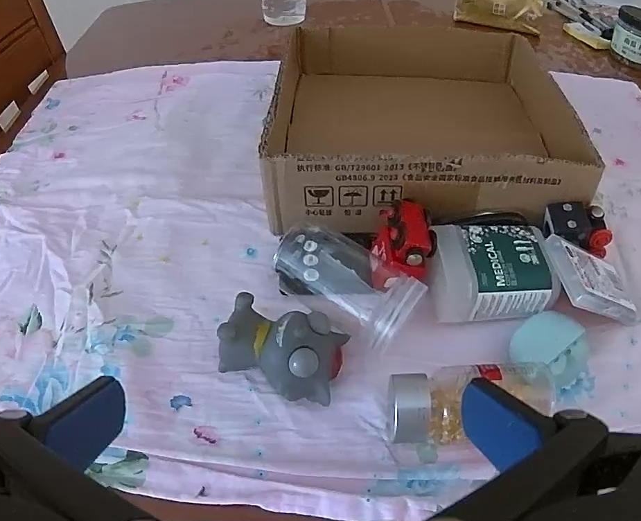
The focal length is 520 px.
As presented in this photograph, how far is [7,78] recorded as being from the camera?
0.586m

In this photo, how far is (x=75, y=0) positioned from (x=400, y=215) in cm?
146.4

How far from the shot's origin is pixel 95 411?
12.0 cm

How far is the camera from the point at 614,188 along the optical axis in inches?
16.81

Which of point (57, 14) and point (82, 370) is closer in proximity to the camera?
point (82, 370)

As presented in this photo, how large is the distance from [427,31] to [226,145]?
242 mm

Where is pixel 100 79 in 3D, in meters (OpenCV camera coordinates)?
(-0.271, -0.226, 0.571)

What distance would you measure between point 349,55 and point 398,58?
0.173 ft

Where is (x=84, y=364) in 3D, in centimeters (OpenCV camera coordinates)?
(-15.7, 6.9, 31.4)

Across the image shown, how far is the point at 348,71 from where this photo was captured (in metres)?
0.533

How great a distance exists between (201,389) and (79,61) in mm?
549

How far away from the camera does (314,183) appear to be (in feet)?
1.143

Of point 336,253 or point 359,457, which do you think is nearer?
point 359,457

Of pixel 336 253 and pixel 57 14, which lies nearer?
pixel 336 253

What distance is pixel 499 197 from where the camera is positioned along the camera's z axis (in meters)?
0.352

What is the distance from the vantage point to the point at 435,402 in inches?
10.18

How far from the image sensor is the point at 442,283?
0.317 m
